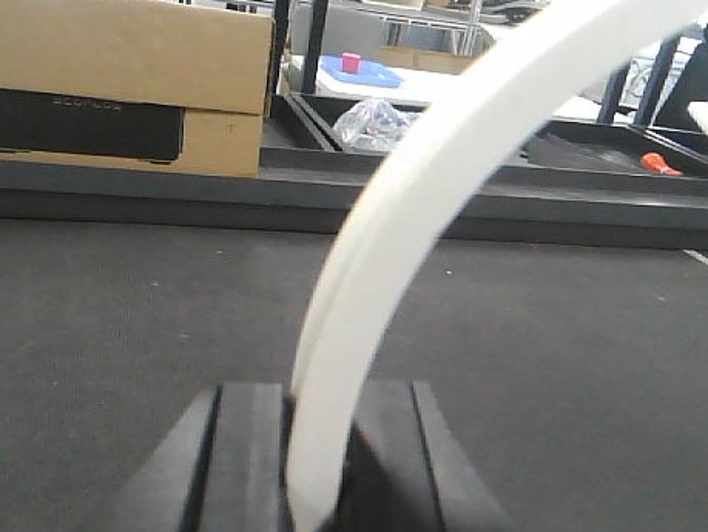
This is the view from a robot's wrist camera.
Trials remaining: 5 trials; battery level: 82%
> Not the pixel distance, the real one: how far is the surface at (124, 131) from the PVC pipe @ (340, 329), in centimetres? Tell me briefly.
Around 100.4 cm, point to point.
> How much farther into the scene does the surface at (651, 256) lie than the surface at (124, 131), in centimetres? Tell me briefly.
That's about 27.7 cm.
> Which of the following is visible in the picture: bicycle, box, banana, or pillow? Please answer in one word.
Box
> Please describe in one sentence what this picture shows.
A curved white tube-like object rises in front of a dark, flat surface, with a cardboard box, black trays and assorted items in the background.
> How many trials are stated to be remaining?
There are 5 trials remaining.
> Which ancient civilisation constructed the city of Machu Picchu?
The Inca civilisation
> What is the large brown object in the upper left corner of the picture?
A cardboard box
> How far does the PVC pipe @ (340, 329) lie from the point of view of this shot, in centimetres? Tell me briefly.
About 9.5 cm from the camera.
